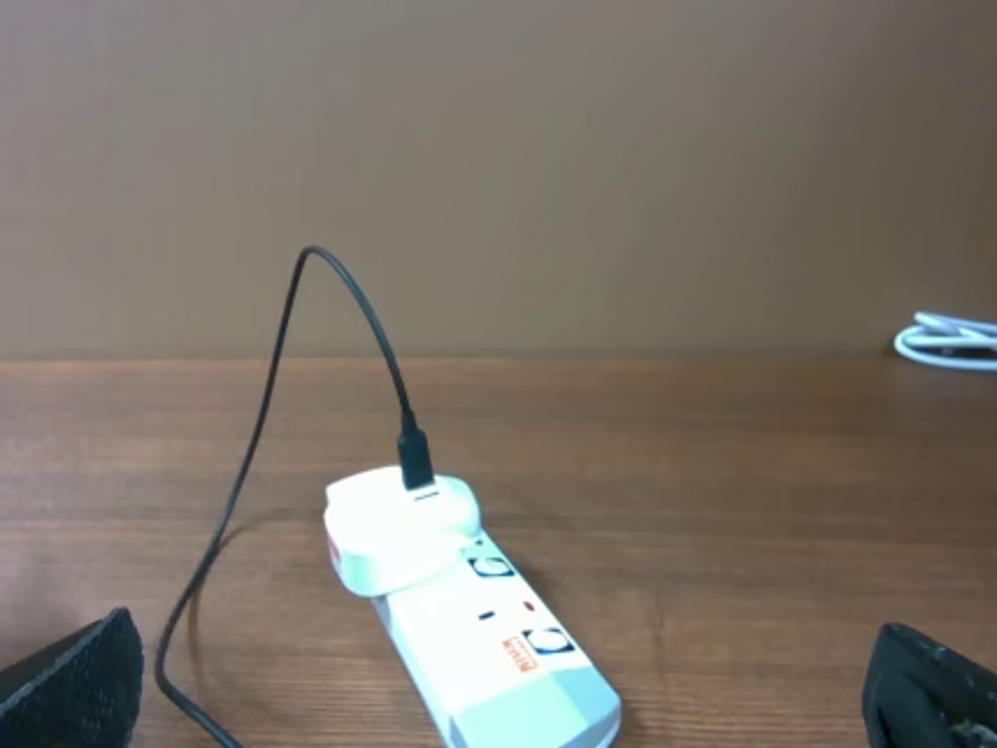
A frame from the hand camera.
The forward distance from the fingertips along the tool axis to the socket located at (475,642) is 16.7 cm.
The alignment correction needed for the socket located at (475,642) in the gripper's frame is 1.3 cm left and 15.5 cm down.
